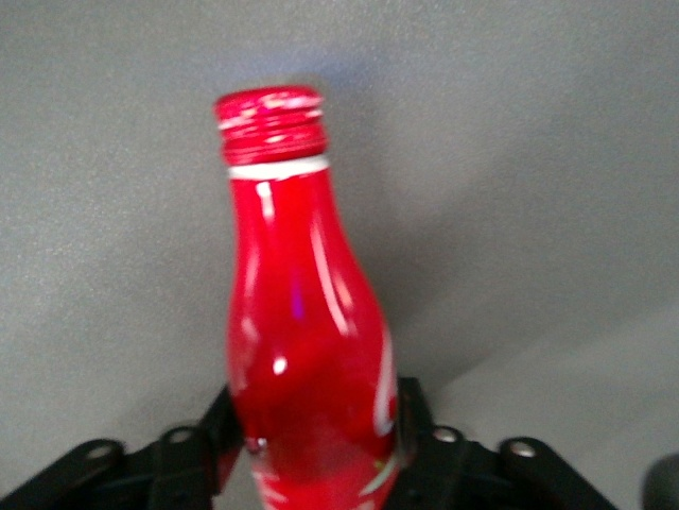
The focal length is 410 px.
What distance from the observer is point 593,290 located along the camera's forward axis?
154 millimetres

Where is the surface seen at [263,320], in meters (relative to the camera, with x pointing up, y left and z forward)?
(-0.019, 0.023, 0.118)

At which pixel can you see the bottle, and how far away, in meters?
(303, 328), 0.117 meters

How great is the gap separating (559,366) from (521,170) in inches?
3.21

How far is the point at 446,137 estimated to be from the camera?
0.443 ft

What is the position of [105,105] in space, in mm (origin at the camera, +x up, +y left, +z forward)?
(46, 74, 125)

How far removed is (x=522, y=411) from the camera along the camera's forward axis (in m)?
0.169

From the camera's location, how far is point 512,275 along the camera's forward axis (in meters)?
0.151

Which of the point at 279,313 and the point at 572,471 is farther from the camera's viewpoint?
the point at 279,313

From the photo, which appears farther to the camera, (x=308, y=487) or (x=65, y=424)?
(x=65, y=424)

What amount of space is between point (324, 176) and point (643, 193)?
115mm

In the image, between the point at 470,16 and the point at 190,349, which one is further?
the point at 190,349

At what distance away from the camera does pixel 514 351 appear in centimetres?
16.0

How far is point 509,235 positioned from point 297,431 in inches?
3.85

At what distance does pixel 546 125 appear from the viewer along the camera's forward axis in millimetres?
135

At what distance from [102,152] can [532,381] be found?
0.585 ft

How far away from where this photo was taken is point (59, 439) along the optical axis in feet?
0.524

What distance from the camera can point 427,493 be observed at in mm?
76
